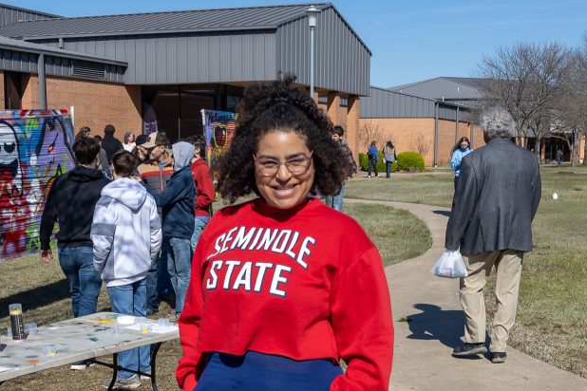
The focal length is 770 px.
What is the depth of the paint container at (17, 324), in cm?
463.7
